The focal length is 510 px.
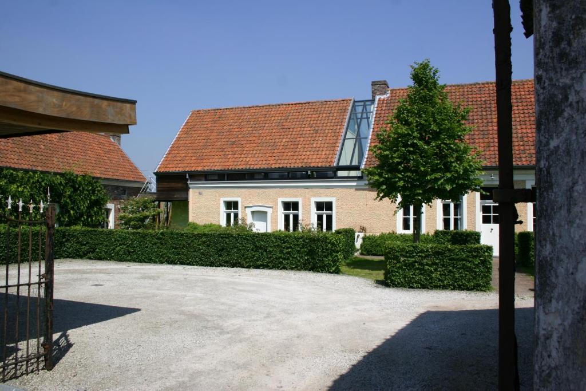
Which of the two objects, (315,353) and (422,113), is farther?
(422,113)

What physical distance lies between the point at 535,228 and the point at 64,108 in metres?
5.47

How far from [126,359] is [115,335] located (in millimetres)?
1339

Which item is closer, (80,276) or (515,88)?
(80,276)

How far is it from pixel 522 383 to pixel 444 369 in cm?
95

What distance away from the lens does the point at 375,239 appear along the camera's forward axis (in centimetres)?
2181

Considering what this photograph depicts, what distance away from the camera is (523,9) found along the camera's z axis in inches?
227

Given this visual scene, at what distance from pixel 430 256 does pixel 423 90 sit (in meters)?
6.15

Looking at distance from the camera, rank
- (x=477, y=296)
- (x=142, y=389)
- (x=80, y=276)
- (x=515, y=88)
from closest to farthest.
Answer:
(x=142, y=389), (x=477, y=296), (x=80, y=276), (x=515, y=88)

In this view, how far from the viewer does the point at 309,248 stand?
1611 cm

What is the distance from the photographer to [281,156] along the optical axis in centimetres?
2488

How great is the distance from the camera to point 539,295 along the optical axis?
2.61m

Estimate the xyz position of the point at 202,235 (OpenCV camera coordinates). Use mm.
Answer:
(-3166, 1378, 17688)

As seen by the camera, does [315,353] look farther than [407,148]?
No

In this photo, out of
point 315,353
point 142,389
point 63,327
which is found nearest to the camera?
point 142,389

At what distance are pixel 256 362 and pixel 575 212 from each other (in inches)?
205

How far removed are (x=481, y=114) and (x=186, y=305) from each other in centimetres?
1762

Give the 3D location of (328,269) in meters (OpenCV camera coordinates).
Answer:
(1.10, 2.33, 15.87)

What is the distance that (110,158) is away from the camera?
28469 mm

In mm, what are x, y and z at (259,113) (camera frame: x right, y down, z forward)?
(-1899, -4675, 28750)

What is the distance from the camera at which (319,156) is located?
947 inches

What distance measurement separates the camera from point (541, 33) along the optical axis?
2621mm

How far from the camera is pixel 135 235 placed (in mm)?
18859
